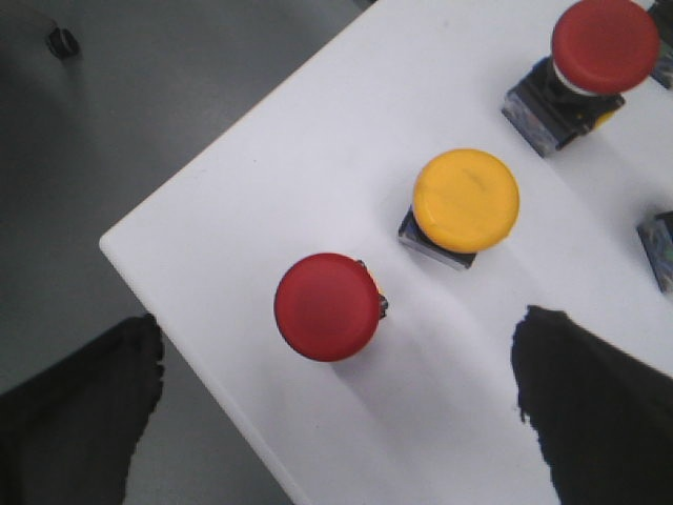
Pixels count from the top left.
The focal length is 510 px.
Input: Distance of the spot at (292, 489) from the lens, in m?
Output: 0.242 m
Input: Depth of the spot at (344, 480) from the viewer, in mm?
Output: 240 mm
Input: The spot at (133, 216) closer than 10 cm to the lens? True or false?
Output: false
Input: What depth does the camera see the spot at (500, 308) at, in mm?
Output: 249 mm
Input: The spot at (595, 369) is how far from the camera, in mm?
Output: 80 mm
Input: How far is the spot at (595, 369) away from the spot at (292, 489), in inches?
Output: 7.9 in
